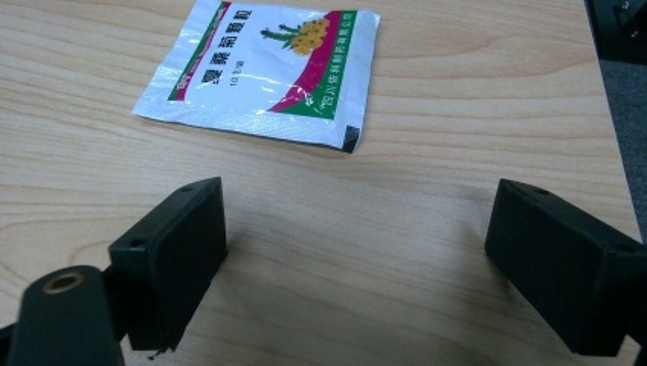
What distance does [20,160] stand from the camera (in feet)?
0.38

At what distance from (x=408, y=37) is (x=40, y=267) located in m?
0.16

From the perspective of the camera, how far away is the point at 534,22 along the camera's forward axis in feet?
0.49

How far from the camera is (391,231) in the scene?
104 mm

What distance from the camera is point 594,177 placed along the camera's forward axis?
0.11 metres

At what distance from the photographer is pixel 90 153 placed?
4.65 inches

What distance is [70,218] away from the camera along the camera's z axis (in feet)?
0.35

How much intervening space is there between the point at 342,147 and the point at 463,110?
0.05 m

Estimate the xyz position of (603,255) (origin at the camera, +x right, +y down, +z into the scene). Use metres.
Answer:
(0.049, 0.013, 0.058)

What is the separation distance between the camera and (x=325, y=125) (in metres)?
0.12

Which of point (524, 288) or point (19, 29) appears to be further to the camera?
point (19, 29)

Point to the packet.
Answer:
(263, 69)

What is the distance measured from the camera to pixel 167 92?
128mm

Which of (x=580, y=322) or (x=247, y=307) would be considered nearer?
(x=580, y=322)

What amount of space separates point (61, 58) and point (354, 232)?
145 mm

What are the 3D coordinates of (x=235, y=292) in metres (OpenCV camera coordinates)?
(-0.025, 0.032, 0.095)

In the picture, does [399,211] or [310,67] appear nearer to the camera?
[399,211]
